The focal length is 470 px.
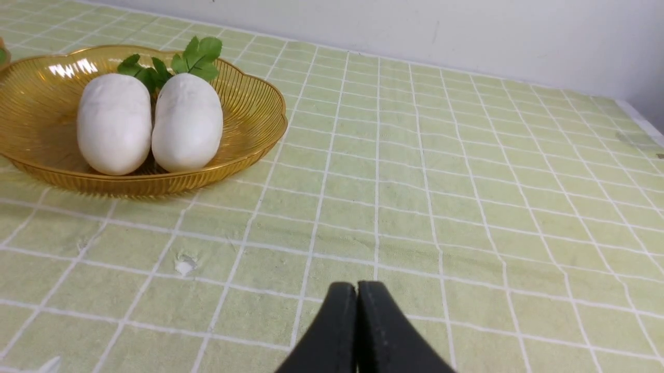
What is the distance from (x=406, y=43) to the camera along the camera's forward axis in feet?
2.407

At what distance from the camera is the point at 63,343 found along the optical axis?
250 millimetres

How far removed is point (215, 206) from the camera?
36.4 centimetres

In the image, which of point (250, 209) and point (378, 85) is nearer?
point (250, 209)

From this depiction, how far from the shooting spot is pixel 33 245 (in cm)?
30.3

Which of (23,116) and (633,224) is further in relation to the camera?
(633,224)

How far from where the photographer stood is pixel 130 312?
0.274m

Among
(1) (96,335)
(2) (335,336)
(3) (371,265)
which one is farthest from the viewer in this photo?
(3) (371,265)

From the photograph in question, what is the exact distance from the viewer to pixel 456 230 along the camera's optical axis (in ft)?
1.279

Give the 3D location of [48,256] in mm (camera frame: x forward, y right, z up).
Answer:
(298, -185, -39)

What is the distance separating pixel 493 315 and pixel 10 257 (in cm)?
31.1

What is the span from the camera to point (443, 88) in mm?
662

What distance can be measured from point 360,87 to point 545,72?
323 millimetres

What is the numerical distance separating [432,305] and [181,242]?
17.7 centimetres

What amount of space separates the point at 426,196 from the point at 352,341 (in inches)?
13.67

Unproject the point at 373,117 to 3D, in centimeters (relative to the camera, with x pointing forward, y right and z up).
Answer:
(54.6, 3.7, 9.0)

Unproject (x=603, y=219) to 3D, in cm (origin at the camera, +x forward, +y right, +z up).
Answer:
(44.1, 24.3, -2.3)

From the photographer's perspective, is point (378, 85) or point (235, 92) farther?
point (378, 85)

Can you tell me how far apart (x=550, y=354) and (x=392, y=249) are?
4.88 inches

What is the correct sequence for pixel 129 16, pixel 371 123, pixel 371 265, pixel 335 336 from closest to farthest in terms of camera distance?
pixel 335 336
pixel 371 265
pixel 371 123
pixel 129 16

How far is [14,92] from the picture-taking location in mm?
401

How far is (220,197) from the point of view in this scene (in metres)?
0.376

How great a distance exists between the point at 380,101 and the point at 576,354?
1.237 ft
